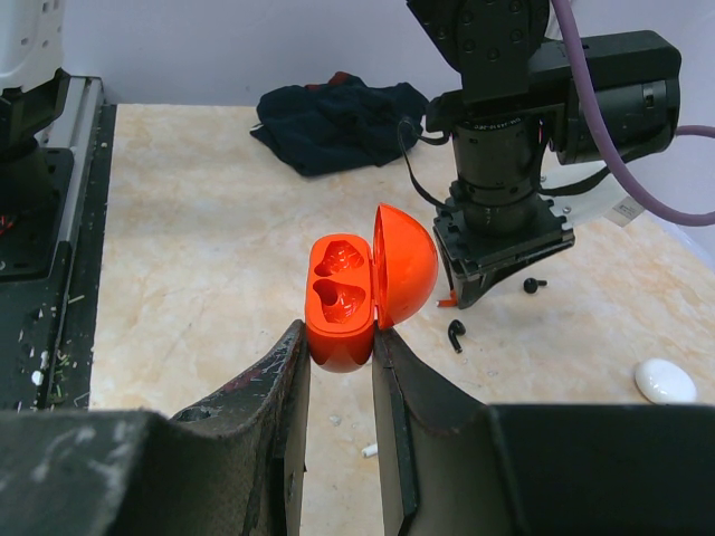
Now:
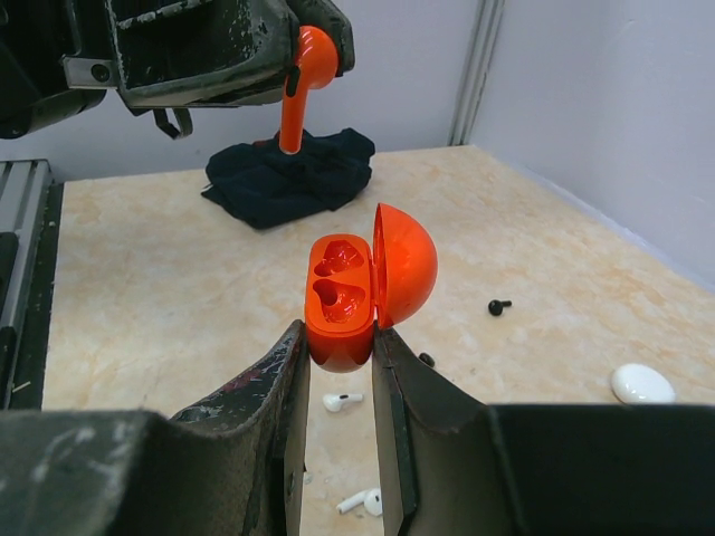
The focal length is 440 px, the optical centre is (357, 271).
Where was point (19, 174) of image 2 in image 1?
[75, 90]
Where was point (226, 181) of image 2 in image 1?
[276, 123]
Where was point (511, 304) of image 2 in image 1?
[546, 284]
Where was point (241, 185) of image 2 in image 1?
[292, 129]
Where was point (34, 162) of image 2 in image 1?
[88, 79]
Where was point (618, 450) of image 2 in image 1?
on the gripper
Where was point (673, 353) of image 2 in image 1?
[700, 354]
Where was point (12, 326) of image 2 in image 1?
[69, 241]
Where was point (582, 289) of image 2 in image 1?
[619, 279]
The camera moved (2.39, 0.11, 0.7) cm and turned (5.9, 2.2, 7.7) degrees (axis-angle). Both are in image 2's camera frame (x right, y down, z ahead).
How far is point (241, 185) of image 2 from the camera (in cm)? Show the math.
In image 1: (292, 129)
Lens distortion: small
Corrected for the turn = (292, 129) rotated by (-5.9, -2.2, -7.7) degrees = (261, 187)
Shift in x = 261 - 241 = 20 px
Pixels from centre = 261 - 357 = -96 px
Depth = (focal length * move right - pixels from centre * move ahead) / shift = (440 * 2.39 - (-96) * 0.7) / 20 = (1051.6 - (-67.2)) / 20 = 1118.8 / 20 = 55.9 cm
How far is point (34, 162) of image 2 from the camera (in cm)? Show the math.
In image 1: (88, 79)
Lens distortion: small
Corrected for the turn = (88, 79) rotated by (-5.9, -2.2, -7.7) degrees = (54, 164)
Shift in x = 54 - 34 = 20 px
Pixels from centre = 54 - 357 = -303 px
Depth = (focal length * move right - pixels from centre * move ahead) / shift = (440 * 2.39 - (-303) * 0.7) / 20 = (1051.6 - (-212.1)) / 20 = 1263.7 / 20 = 63.2 cm
